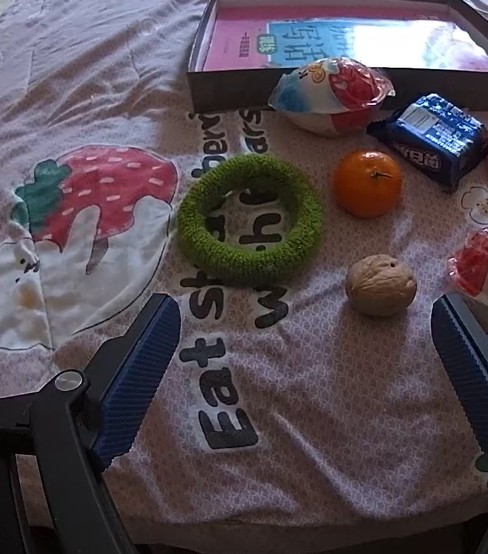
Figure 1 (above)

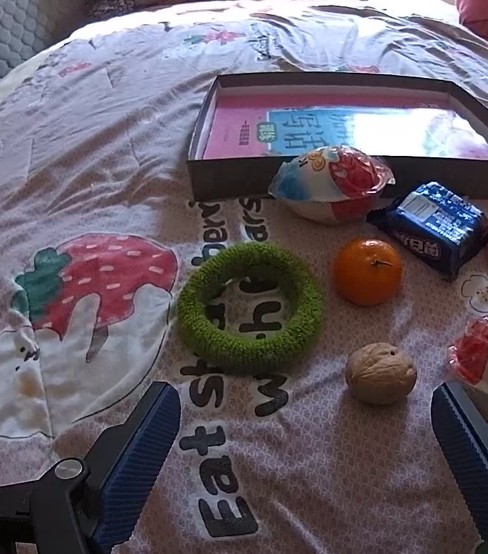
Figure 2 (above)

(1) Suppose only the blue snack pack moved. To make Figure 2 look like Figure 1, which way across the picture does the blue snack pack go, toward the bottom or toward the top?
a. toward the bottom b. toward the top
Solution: b
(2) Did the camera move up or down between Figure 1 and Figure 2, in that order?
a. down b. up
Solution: b
